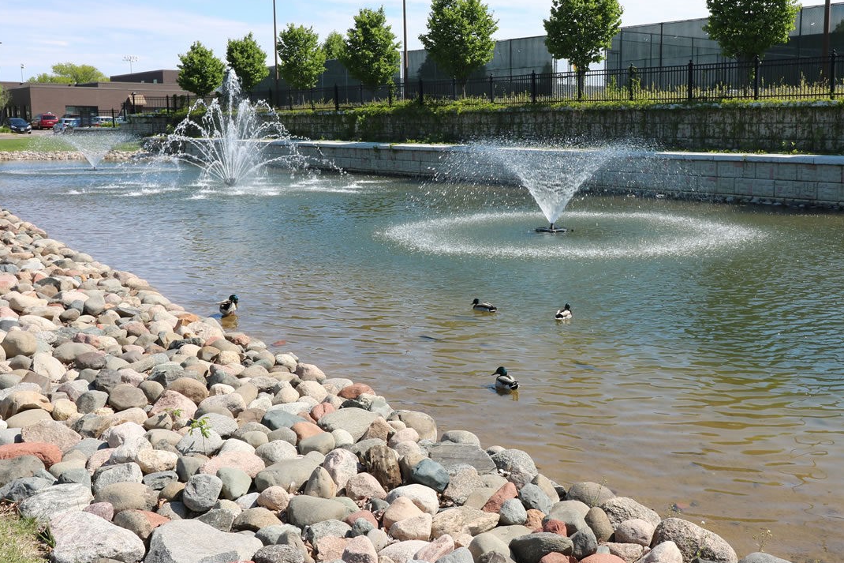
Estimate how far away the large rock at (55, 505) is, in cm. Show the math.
Endpoints: (21, 514), (89, 489)
Actual size ≈ 34.1 cm
Size in the image = √((89 − 21)² + (514 − 489)²) = 72 px
Focal length ≈ 810 px
Distance from the camera = focal length × actual size / size in the image = 810 × 34.1 / 72 = 383.6 cm
